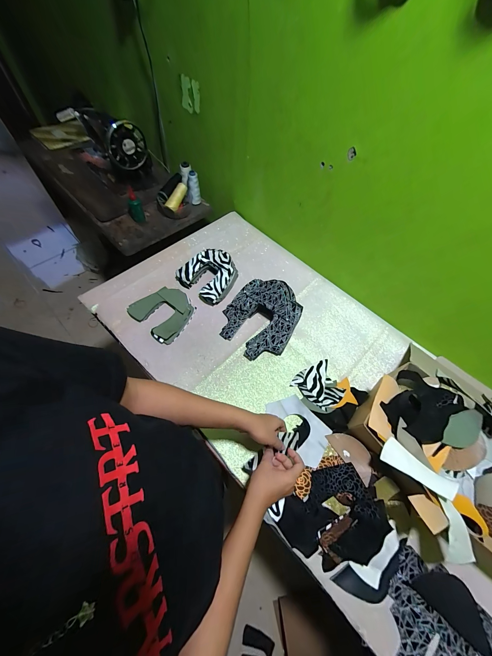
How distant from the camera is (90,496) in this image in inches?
6.58

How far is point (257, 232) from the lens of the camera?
89.5 cm

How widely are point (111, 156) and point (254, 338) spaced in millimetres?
763

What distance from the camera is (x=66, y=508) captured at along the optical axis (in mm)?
157

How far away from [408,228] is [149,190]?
0.886 m

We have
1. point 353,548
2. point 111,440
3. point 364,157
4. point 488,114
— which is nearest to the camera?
point 111,440

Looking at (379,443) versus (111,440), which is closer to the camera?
(111,440)

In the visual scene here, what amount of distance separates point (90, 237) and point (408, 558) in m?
2.183

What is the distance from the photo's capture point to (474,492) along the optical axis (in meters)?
0.427

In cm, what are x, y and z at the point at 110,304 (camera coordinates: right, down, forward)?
(-38.5, -6.5, 68.2)

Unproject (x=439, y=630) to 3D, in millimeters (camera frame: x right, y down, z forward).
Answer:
(329, 513, 409)

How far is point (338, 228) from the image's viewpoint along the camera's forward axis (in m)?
0.666

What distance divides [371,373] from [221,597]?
0.552 m

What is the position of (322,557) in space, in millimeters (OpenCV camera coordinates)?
(146, 434, 456)

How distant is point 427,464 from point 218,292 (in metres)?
0.597

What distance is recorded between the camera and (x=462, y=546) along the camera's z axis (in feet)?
1.249

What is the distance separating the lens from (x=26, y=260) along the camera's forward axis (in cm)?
160.4

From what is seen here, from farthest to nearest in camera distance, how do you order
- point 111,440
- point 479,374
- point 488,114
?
point 479,374
point 488,114
point 111,440

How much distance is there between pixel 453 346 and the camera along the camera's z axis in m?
0.627

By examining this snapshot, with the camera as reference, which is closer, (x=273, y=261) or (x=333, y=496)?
(x=333, y=496)

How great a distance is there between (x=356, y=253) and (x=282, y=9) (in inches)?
20.83

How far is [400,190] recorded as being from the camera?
1.700 ft

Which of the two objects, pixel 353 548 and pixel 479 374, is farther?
pixel 479 374
